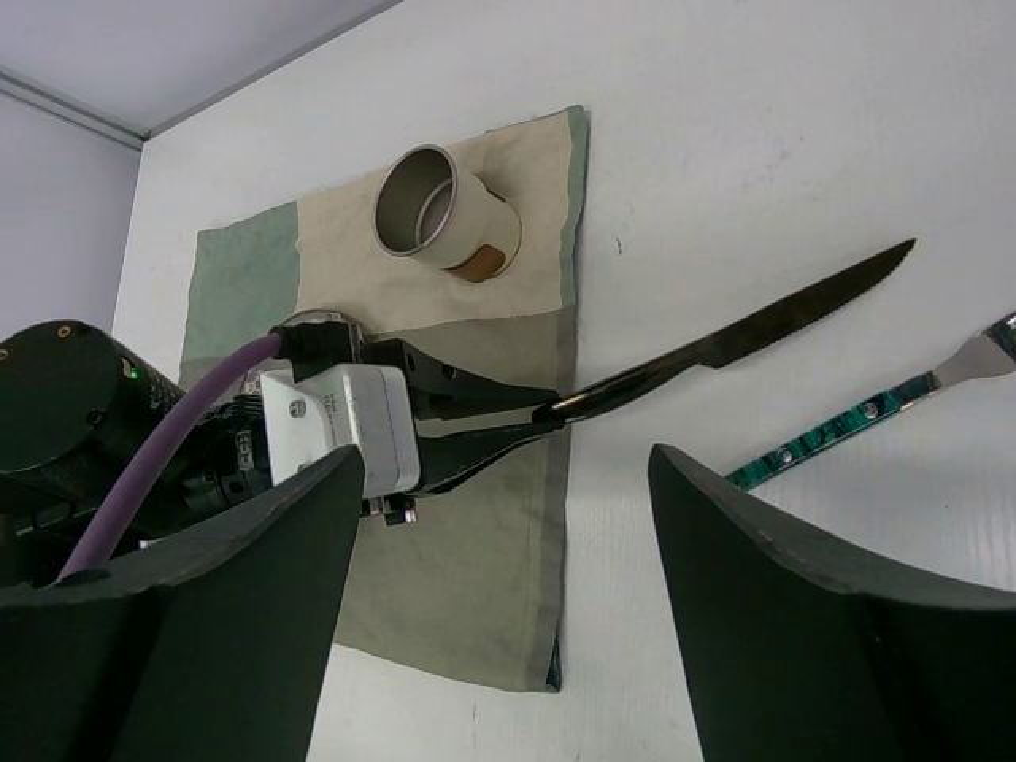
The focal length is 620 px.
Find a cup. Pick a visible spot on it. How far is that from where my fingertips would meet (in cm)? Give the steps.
Where the fingertips would meet: pixel (503, 462), depth ≈ 14.9 cm
Cup: pixel (424, 215), depth ≈ 46.3 cm
Forward = object depth - fingertip depth = 46.3 - 14.9 = 31.4 cm
Right of the fingertips ≈ -6.2 cm
Down from the fingertips ≈ -14.8 cm
Total distance = sqrt(forward^2 + right^2 + down^2) = sqrt(31.4^2 + (-6.2)^2 + (-14.8)^2) = 35.3 cm
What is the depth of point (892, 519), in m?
0.299
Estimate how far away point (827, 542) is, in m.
0.089
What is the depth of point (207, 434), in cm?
25.2
